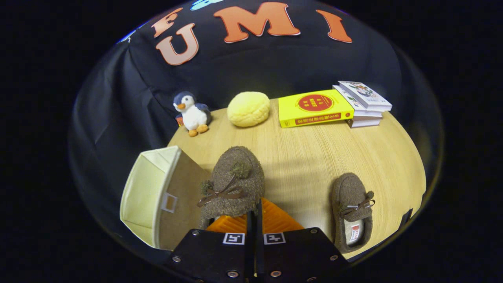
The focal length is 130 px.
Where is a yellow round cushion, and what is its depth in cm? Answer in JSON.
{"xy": [248, 109], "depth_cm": 41.7}
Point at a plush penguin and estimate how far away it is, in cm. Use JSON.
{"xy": [191, 113], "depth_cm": 50.0}
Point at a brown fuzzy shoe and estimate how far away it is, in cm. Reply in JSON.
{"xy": [233, 182], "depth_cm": 12.6}
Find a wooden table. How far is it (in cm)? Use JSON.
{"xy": [306, 157], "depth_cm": 33.4}
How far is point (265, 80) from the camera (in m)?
0.58
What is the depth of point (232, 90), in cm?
66.1
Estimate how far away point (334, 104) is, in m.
0.36
